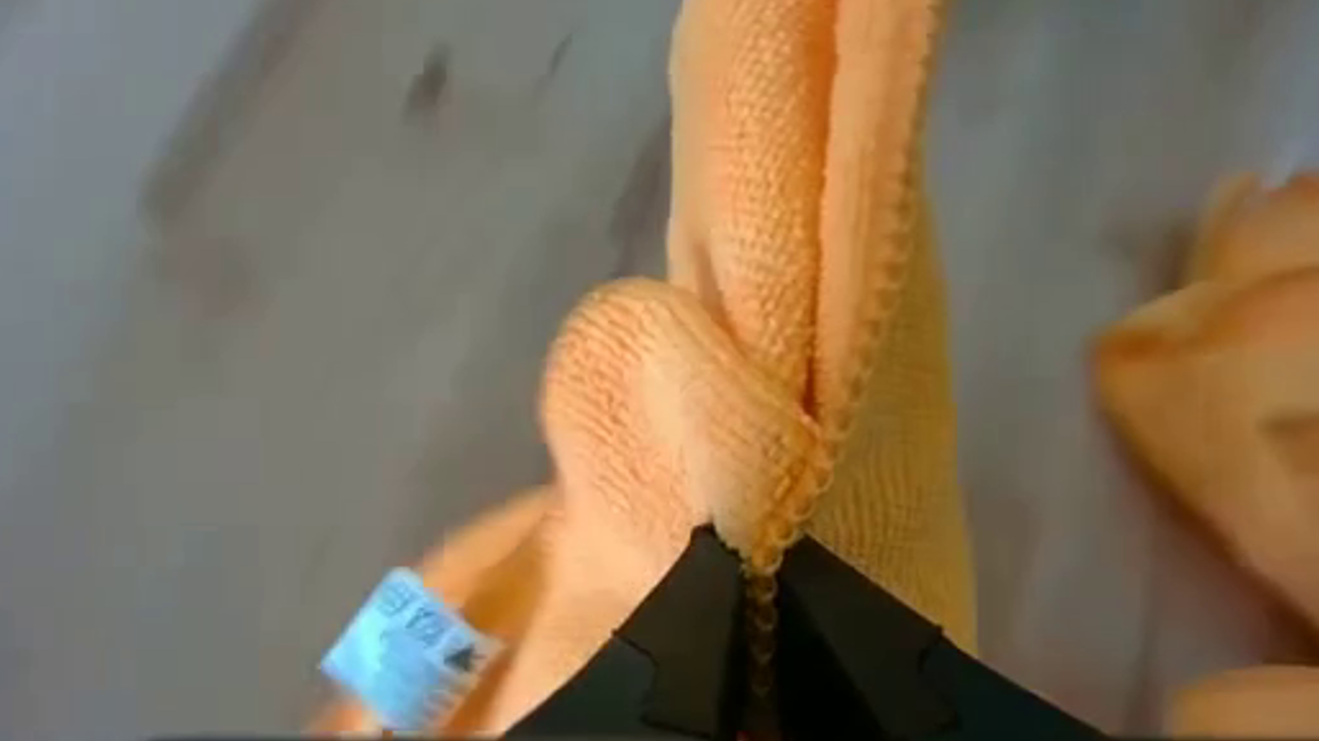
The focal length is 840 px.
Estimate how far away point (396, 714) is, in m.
0.138
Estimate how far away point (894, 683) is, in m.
0.066
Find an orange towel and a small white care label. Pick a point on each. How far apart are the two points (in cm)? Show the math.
Orange towel: pixel (1294, 378), depth ≈ 23.7 cm
Small white care label: pixel (409, 655), depth ≈ 13.8 cm
Gap across the image ≈ 22.8 cm
Depth gap = 23.7 - 13.8 = 9.9 cm
Distance = √(gap across the image² + depth gap²) = √(22.8² + 9.9²) = 24.9 cm
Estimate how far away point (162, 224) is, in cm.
20.5
